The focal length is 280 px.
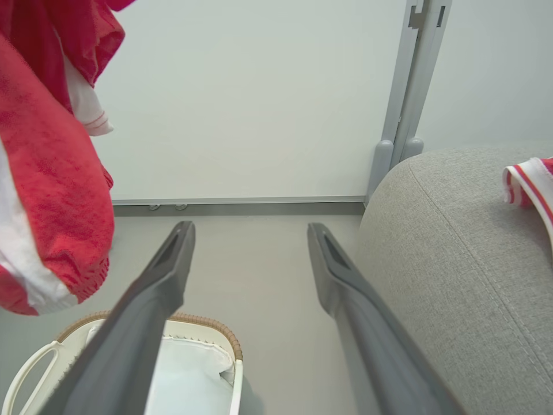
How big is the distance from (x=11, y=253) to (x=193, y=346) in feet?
1.26

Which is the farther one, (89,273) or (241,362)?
(241,362)

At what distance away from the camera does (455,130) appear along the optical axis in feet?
2.25

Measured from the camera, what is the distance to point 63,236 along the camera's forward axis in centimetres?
13.0

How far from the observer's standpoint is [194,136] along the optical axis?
681mm

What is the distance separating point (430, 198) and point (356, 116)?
1.176ft

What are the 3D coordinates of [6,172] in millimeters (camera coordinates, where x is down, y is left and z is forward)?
(-16, 121, 110)

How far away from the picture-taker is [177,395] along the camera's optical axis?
16.65 inches

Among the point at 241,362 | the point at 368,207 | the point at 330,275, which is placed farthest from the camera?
the point at 368,207

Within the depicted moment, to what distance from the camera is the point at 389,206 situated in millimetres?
415

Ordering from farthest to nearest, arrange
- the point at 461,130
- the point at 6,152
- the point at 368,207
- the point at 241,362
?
the point at 461,130 → the point at 368,207 → the point at 241,362 → the point at 6,152

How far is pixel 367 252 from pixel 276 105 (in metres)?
0.38

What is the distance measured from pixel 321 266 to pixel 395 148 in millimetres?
691

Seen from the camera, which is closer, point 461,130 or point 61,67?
point 61,67

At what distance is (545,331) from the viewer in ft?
0.71

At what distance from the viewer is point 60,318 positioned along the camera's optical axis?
0.57 m

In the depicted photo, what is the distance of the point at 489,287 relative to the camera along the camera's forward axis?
259mm

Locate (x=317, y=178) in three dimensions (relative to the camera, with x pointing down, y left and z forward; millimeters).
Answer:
(-76, -105, 756)

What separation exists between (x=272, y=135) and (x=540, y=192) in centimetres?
51.6

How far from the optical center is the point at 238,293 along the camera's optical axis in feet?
2.07

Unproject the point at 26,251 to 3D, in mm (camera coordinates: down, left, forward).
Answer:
(21, 117, 117)

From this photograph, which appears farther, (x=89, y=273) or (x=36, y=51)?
(x=89, y=273)

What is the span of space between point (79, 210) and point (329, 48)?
0.59 m
